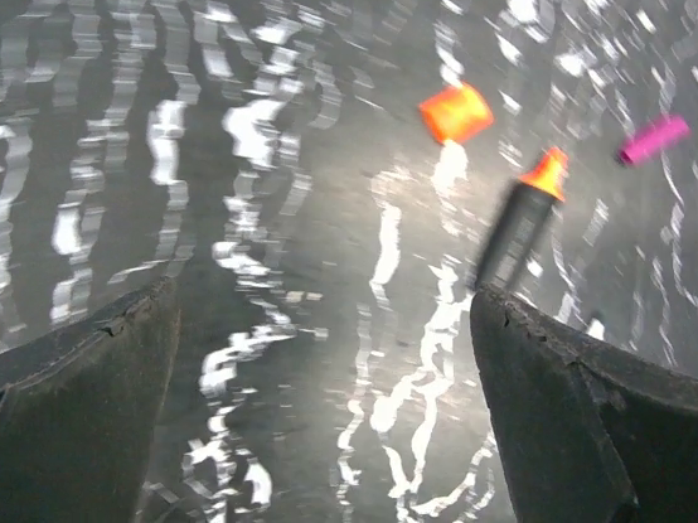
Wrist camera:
(1) To push the magenta cap at (x=669, y=129) toward the orange cap at (x=543, y=177), which side of the magenta cap at (x=669, y=129) does my hand go on, right or left, from the camera's view?
Solution: Right.
(2) If the magenta cap at (x=669, y=129) were spun around to face directly toward the orange cap at (x=543, y=177), which side of the picture would it be facing, left or right?
Solution: Left.
